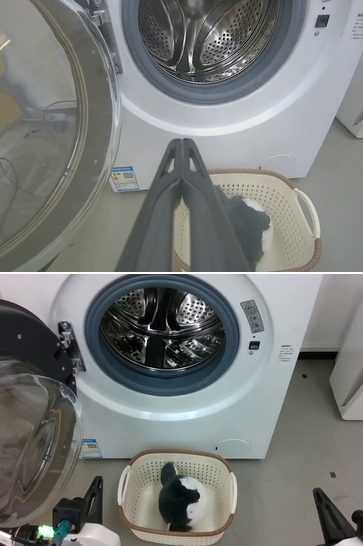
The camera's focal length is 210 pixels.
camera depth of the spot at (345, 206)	60 cm.
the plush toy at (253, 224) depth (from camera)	39 cm.
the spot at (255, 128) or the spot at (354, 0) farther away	The spot at (255, 128).
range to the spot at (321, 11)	37 cm.
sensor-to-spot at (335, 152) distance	77 cm.
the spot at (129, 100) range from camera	48 cm.
